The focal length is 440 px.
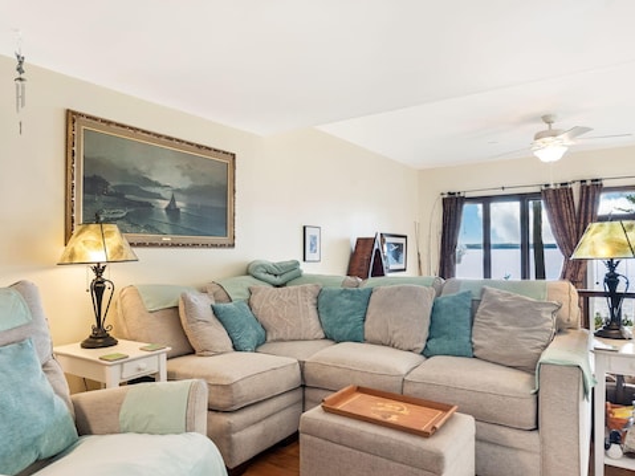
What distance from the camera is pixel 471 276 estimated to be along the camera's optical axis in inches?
268

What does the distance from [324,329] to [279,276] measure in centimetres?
71

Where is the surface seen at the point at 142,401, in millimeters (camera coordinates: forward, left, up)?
(1605, 659, -614)

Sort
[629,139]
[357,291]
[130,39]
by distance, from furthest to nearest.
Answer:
[629,139], [357,291], [130,39]

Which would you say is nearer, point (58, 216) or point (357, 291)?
point (58, 216)

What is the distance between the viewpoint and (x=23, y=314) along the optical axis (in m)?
1.66

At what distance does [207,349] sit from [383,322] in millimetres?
1202

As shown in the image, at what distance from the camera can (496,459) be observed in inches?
85.8

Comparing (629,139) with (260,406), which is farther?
(629,139)

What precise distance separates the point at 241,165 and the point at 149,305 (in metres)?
1.62

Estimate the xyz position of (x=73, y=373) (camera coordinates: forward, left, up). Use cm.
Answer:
(225, 130, -72)

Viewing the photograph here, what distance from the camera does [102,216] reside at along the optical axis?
108 inches

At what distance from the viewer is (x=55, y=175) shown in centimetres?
251

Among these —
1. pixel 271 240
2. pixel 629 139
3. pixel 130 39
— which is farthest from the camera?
pixel 629 139

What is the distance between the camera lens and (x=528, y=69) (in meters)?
2.77

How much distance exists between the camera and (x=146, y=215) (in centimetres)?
300

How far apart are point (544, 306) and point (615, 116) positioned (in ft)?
9.65

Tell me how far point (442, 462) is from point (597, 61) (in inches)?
95.0

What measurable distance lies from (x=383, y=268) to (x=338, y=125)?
5.78 feet

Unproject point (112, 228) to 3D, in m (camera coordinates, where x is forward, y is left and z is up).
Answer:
(2.40, 1.15, 0.05)

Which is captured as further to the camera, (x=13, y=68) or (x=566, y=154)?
(x=566, y=154)

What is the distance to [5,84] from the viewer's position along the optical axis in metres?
2.30

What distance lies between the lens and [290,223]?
438 centimetres
